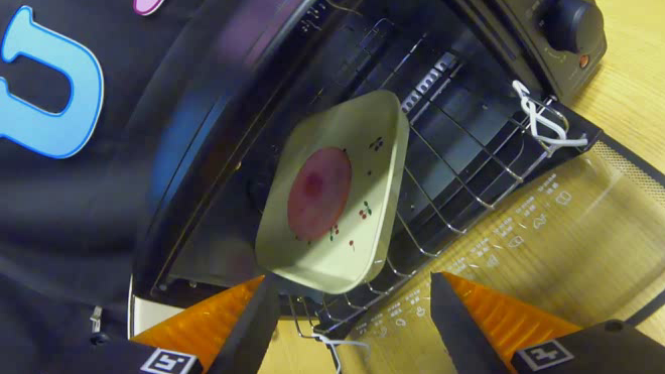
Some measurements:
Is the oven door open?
Yes, it's open.
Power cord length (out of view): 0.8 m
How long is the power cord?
0.8 m
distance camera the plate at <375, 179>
19.0 centimetres
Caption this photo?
Robot gripper by an open toaster oven
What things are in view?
A toaster oven with its door open, a wire rack, a pale plate with a reddish-pink round item on it, white ties, dark fabric with a blue letter, and two gripper fingers on a wooden surface.
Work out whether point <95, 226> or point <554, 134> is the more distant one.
Point <95, 226>
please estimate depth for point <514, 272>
18.4 centimetres
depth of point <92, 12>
40.9 centimetres
